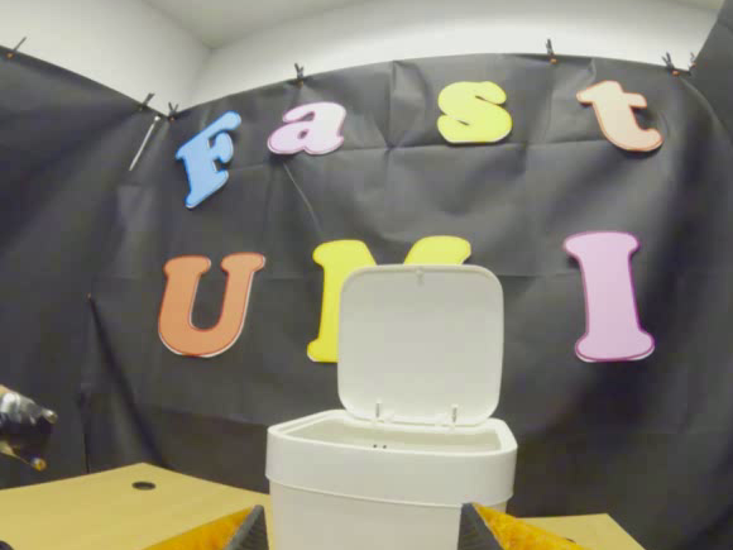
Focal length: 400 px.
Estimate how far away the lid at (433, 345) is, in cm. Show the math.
Physical size ~ 19.4 cm
Edges: (338, 345), (502, 345)
Apparent size = 502 - 338 = 164 px
Depth = focal length * physical size / apparent size = 400 * 19.4 / 164 = 47.3 cm
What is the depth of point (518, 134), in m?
0.820
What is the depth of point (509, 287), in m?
0.770
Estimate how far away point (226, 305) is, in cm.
94.4
